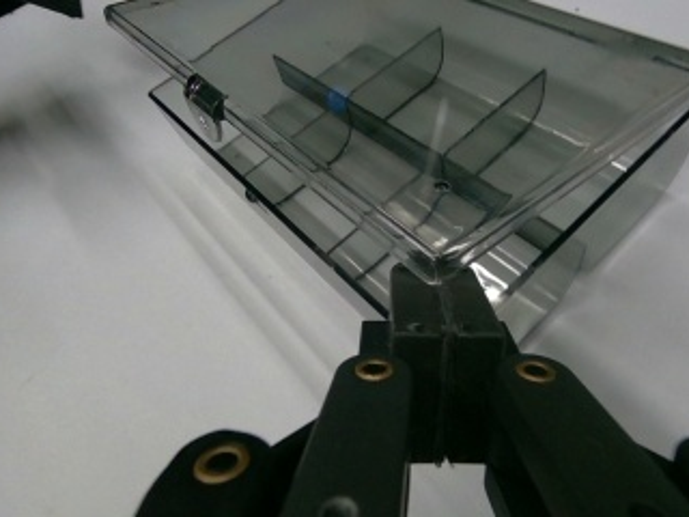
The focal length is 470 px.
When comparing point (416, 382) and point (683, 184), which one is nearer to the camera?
point (416, 382)

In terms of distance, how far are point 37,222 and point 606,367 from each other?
0.277m

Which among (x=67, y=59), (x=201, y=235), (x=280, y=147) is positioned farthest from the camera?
(x=67, y=59)

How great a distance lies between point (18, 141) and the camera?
31.4 cm

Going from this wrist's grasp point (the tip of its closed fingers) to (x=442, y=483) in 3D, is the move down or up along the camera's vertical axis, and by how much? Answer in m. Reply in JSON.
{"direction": "down", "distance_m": 0.060}

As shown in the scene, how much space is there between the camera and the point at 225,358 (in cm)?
18.1

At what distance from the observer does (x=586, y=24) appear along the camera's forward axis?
15.9 cm

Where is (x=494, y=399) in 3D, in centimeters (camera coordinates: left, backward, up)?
(-2.2, -6.8, -2.1)

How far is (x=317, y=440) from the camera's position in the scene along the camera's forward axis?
2.22 inches

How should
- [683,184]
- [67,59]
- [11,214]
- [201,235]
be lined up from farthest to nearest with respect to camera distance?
[67,59]
[11,214]
[201,235]
[683,184]

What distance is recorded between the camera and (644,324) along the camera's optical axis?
5.65 inches

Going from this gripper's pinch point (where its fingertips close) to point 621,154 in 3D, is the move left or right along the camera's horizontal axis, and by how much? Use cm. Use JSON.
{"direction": "right", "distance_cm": 5.8}

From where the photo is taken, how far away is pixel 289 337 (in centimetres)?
17.8

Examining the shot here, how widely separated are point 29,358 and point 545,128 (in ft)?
0.795

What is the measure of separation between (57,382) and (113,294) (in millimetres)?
41

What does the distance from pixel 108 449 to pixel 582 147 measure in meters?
0.215

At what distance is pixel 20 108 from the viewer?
13.33 inches

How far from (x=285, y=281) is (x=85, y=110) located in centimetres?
21.3

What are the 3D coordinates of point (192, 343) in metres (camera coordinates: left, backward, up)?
(0.059, -0.189, -0.033)

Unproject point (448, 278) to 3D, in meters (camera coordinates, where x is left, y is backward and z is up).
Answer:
(-0.021, -0.092, -0.004)

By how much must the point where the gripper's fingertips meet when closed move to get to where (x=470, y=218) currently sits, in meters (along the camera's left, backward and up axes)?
(-0.032, -0.068, 0.022)

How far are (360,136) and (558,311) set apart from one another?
11.7 centimetres

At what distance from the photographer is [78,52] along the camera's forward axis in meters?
0.364

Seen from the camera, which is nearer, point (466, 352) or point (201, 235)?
point (466, 352)

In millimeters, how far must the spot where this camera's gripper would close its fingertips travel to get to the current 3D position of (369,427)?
57

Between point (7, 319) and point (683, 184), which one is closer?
point (683, 184)

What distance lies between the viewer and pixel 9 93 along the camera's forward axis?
14.00 inches
